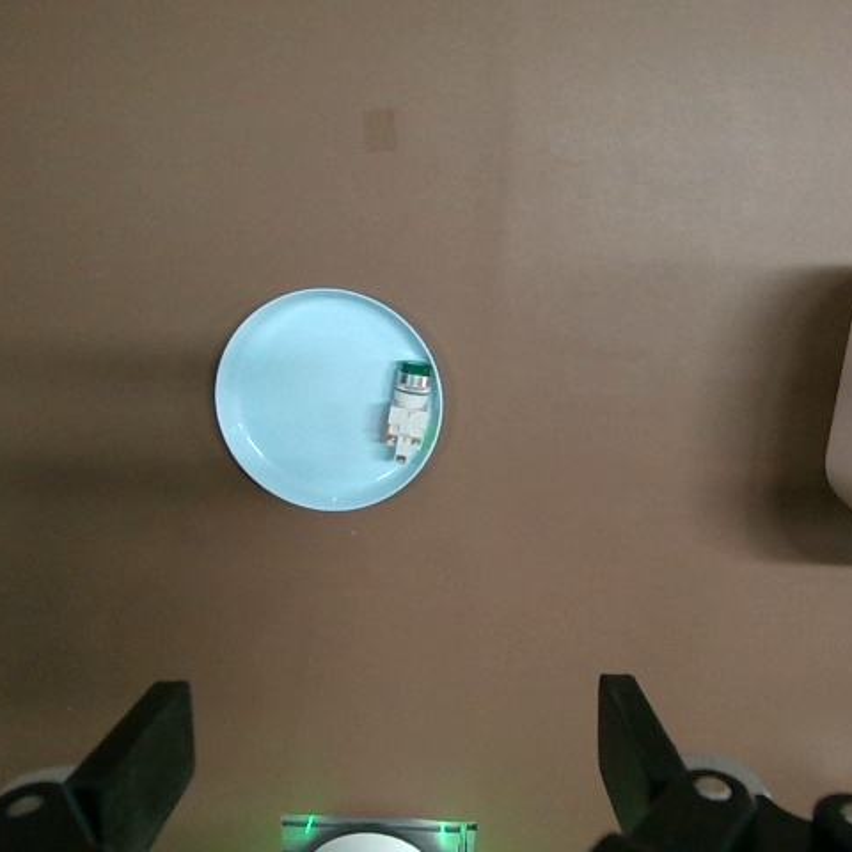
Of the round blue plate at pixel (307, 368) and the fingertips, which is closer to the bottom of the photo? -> the fingertips
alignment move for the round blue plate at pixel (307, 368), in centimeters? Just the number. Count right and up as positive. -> [-10.1, 8.0]
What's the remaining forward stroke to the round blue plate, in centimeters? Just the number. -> 41.0
